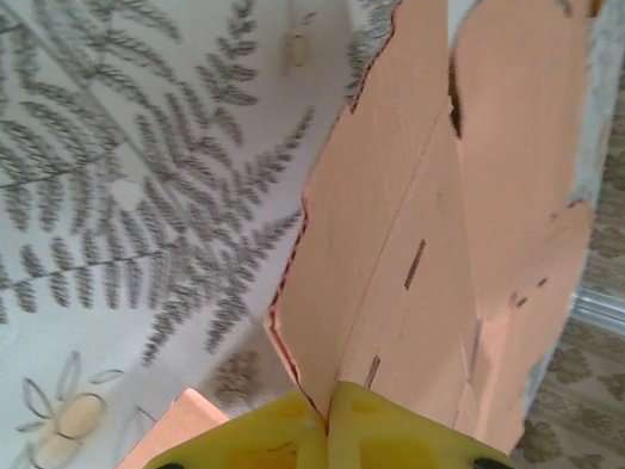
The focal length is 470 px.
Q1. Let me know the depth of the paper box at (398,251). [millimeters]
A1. 154 millimeters

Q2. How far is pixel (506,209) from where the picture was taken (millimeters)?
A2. 270 millimeters

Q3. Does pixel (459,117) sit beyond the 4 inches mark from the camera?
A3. yes

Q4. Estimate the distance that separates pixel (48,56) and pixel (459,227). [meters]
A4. 0.19 meters

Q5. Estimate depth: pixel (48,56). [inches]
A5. 3 inches

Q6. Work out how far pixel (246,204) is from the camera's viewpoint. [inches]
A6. 5 inches

